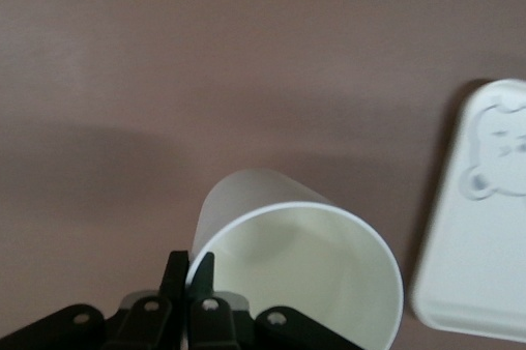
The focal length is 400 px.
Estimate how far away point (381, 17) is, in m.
0.319
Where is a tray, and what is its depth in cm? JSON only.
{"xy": [487, 215], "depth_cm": 34.6}
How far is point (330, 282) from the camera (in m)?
0.190
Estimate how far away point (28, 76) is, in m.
0.306
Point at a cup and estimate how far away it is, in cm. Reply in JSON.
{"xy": [300, 257], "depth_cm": 21.3}
